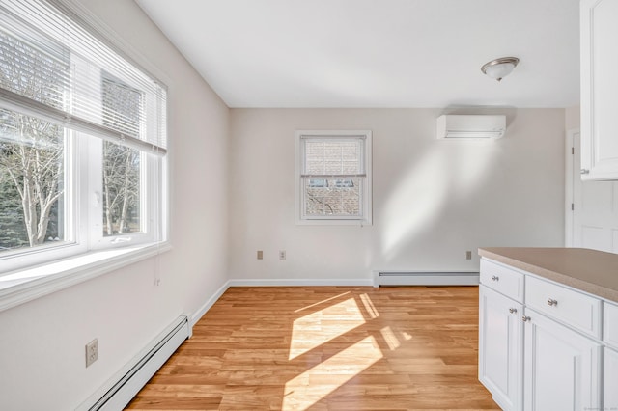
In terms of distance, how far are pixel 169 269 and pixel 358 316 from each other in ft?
5.89

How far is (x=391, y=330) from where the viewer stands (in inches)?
98.6

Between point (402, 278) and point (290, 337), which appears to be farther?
point (402, 278)

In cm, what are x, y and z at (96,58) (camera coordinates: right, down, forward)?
(-110, -76, 145)

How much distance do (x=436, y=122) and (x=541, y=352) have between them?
3.15m

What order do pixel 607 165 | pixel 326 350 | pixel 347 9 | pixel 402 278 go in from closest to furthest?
pixel 607 165, pixel 347 9, pixel 326 350, pixel 402 278

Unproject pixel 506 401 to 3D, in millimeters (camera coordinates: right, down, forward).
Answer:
(1039, 1033, 1475)

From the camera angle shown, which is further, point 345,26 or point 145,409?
point 345,26

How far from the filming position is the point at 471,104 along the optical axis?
144 inches

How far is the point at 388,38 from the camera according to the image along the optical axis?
7.04 ft

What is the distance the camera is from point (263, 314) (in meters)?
2.86

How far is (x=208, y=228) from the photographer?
3031 millimetres

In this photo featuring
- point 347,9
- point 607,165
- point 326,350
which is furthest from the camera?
point 326,350

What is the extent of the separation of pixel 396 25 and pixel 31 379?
2754mm

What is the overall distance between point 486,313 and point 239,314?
2182 mm

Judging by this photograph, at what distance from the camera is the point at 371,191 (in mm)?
3771

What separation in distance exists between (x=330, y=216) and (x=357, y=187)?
54cm

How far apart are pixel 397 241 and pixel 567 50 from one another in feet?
8.16

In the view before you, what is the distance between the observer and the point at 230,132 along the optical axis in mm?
3789

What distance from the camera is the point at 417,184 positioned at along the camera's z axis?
3785mm

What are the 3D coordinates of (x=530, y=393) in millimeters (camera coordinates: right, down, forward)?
(1033, 876, 1308)

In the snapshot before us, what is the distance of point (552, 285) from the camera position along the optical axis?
121cm

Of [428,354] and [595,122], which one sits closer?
[595,122]
